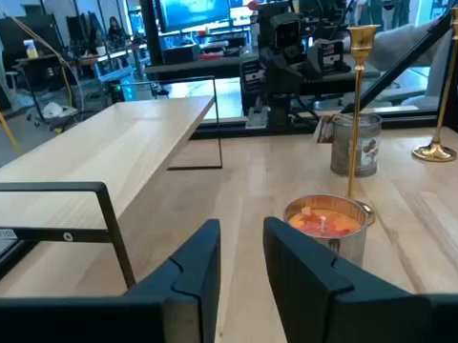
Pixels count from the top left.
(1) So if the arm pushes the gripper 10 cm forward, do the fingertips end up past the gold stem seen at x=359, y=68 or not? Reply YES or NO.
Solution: NO
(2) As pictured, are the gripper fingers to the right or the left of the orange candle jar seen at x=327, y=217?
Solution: Left
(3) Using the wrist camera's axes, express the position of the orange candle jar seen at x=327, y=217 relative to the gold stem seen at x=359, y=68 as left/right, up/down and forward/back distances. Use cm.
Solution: 5.3 cm left, 16.6 cm down, 4.2 cm back
